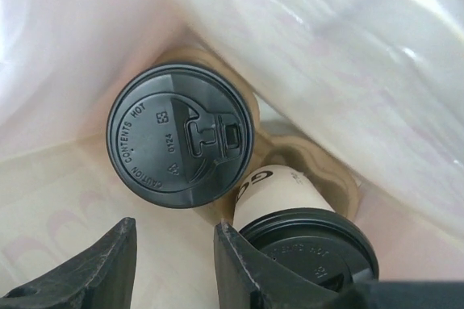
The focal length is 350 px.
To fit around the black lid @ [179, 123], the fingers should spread 3.2 inches.
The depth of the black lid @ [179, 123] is 7.5 inches.
